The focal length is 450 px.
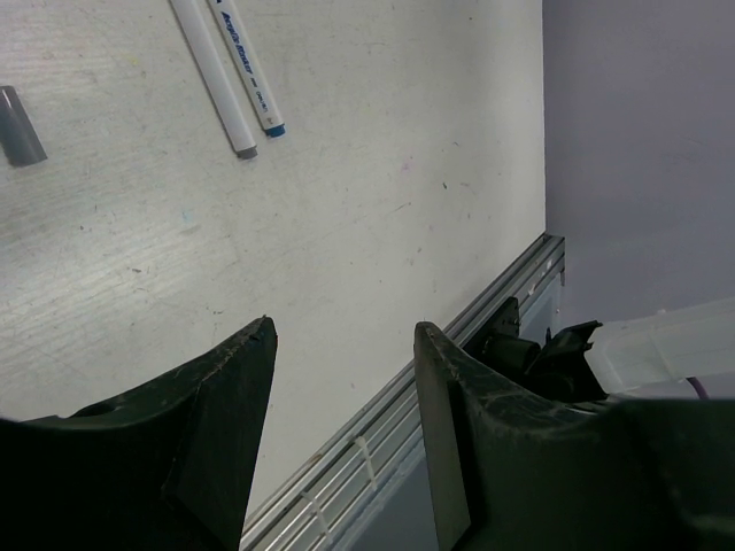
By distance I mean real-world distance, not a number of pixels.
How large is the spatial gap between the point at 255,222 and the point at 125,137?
90 millimetres

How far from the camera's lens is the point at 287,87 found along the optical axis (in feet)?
0.955

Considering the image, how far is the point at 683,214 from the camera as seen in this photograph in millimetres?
621

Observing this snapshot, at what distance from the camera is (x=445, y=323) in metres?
0.499

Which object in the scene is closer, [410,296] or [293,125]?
[293,125]

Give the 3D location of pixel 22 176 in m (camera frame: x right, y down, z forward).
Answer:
(-0.146, -0.045, 0.193)

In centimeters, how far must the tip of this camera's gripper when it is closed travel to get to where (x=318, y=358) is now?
21.2

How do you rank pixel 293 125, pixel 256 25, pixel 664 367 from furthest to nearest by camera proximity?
pixel 664 367 > pixel 293 125 > pixel 256 25

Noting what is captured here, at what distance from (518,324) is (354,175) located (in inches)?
15.81

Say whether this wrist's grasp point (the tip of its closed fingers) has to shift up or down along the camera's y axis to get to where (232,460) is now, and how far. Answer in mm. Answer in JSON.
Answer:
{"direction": "down", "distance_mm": 24}

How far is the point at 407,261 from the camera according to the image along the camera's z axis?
425mm

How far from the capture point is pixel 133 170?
22.7cm

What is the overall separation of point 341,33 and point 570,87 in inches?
17.78

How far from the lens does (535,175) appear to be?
2.069ft

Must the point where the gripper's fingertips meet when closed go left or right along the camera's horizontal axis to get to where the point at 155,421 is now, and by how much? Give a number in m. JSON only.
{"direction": "left", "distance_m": 0.025}

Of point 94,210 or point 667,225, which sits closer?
point 94,210

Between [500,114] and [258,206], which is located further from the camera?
[500,114]

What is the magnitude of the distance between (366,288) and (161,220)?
187 millimetres

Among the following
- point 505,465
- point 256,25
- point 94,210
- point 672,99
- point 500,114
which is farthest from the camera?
point 672,99

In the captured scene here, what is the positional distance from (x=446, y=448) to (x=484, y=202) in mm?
472

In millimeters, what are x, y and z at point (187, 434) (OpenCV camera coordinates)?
(-29, 26, 77)

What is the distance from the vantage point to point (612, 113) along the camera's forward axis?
616 mm

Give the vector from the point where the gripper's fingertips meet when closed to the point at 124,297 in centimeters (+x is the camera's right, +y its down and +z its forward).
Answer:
(-11.7, -0.7, 8.5)

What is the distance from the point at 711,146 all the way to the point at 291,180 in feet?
1.871

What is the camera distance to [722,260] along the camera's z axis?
0.619 metres

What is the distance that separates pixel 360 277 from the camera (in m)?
0.376

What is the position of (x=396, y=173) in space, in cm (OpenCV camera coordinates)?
(3.3, -9.2, 39.2)
